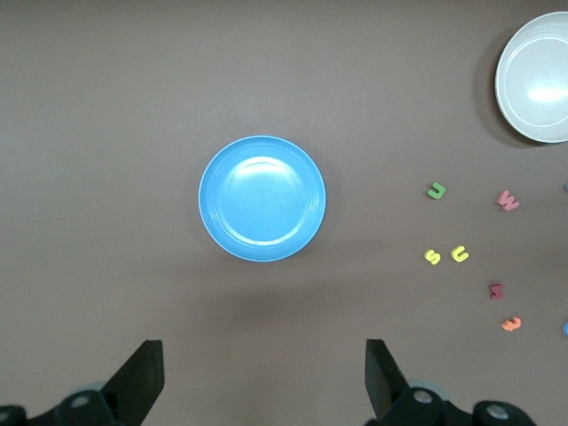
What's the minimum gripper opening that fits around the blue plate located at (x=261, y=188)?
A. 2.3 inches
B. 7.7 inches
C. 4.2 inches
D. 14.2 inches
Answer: B.
